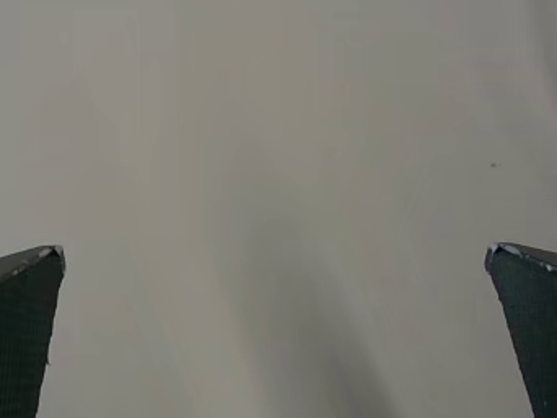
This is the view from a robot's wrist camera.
Depth to pixel <31, 277>, please. -> 84 mm.
Is it pixel <303, 100> or pixel <377, 370> that's closer to the camera? -> Pixel <377, 370>.
Straight-line distance, pixel <303, 100> to pixel <355, 384>? -> 93 mm.
